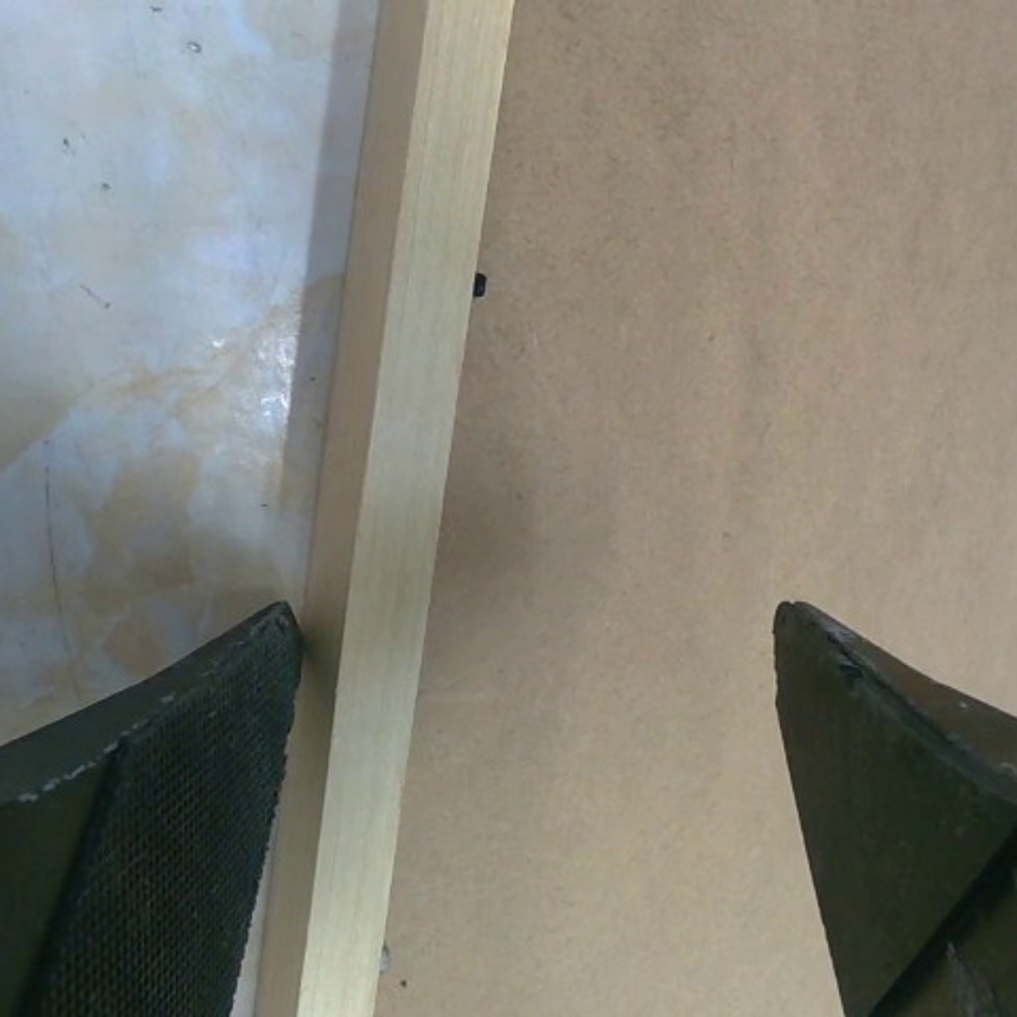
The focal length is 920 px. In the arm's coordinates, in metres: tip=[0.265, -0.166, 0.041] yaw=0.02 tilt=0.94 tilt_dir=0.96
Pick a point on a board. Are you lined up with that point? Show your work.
Board: pixel (810, 382)
Where the gripper would land if lowered straight down: (459, 599)
Error right in the image ≈ 0.100 m
Error up in the image ≈ 0.038 m
Image right, in the arm's axes = (cos(yaw), sin(yaw)) = (cos(0.02), sin(0.02)) = (1.000, 0.020)
Image up, in the arm's axes = (-sin(yaw), cos(yaw)) = (-0.020, 1.000)
Move = error right × image right + error up × image up = 0.100 × (1.000, 0.020) + 0.038 × (-0.020, 1.000) = (0.099, 0.040) m
New position = tip + move = (0.265, -0.166) + (0.099, 0.040) = (0.364, -0.126) m
Distance to move = √(0.099² + 0.040²) = 0.107 m
Lined up (within 0.02 m)? 0.107 ≥ 0.02, so no
